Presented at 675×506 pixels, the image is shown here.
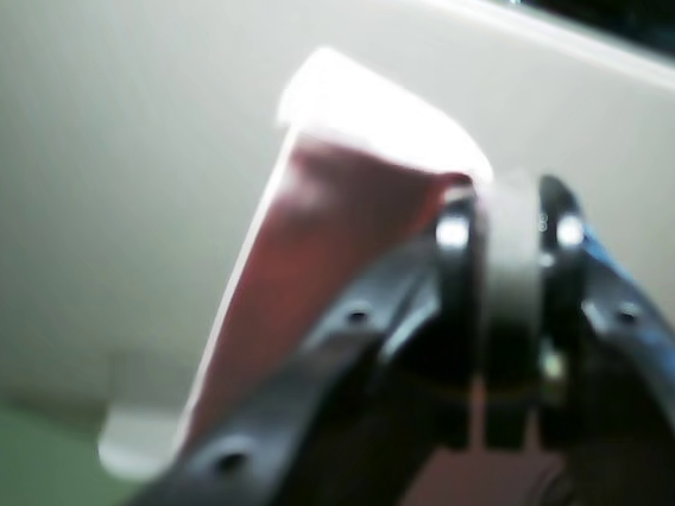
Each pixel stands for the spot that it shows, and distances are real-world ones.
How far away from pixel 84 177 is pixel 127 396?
224 mm

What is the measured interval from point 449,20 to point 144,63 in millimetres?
158

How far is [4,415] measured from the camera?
606 millimetres

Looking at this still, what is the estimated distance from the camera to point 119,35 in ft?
1.161

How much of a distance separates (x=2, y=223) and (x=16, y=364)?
156mm

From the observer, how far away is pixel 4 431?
595mm

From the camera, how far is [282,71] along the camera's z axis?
0.348 m

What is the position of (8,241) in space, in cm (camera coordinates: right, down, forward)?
(-20.3, -0.7, 47.6)

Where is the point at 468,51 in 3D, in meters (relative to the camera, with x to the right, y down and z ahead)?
(0.066, -0.101, 0.319)

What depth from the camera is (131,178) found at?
41.8cm

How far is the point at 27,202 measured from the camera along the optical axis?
0.446 metres

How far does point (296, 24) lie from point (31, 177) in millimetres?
198

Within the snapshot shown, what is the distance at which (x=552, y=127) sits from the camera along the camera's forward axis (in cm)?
33.6

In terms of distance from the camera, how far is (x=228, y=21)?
13.21 inches

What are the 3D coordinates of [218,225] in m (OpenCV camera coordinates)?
(-0.070, -0.017, 0.431)

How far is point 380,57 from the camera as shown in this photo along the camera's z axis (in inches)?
12.99
